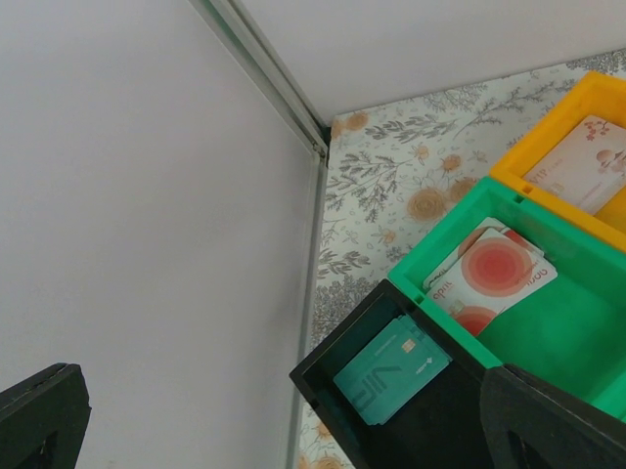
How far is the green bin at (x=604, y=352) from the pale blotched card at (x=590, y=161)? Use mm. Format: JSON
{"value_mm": 155}
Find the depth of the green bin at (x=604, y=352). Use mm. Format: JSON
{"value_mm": 351}
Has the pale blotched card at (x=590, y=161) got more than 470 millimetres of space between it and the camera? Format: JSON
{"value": false}
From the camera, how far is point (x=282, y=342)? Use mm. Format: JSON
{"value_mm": 489}
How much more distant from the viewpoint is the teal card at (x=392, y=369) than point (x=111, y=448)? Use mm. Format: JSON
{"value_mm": 114}
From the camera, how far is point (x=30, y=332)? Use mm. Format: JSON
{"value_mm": 235}
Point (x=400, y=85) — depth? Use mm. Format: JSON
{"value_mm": 522}
